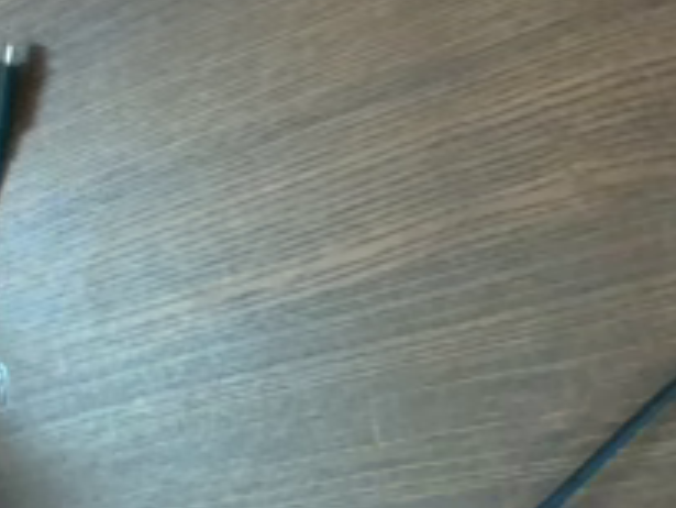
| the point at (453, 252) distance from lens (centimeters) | 32.4 |
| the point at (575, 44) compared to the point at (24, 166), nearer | point at (575, 44) |
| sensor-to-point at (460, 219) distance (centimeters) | 32.3 |
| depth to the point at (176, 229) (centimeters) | 35.9 |
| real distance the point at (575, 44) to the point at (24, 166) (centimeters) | 19.5 |
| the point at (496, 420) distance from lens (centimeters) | 31.7 |
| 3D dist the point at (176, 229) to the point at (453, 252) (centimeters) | 9.6 |
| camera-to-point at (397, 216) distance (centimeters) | 33.0 |
